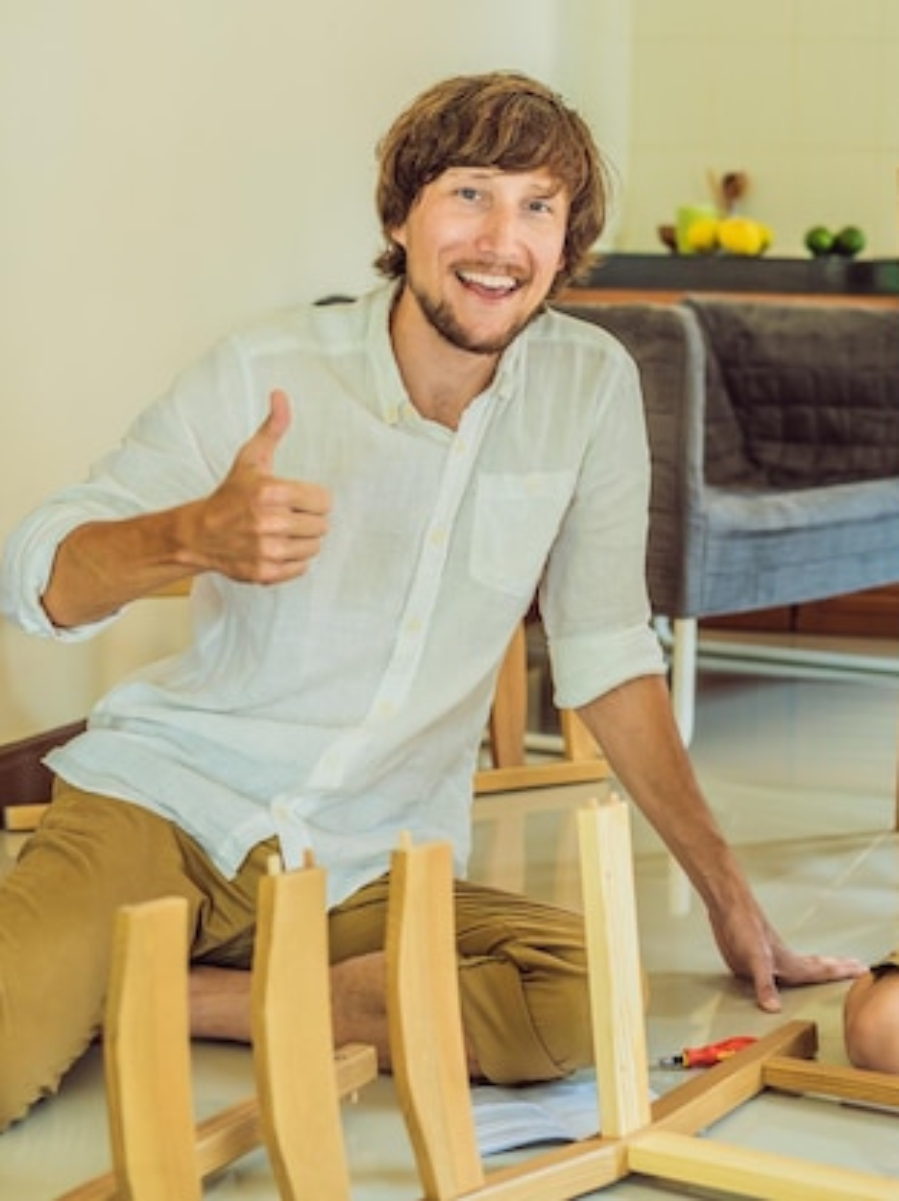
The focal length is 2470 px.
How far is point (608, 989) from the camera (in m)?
1.786
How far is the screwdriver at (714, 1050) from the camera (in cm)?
225.6
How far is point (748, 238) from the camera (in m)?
5.207
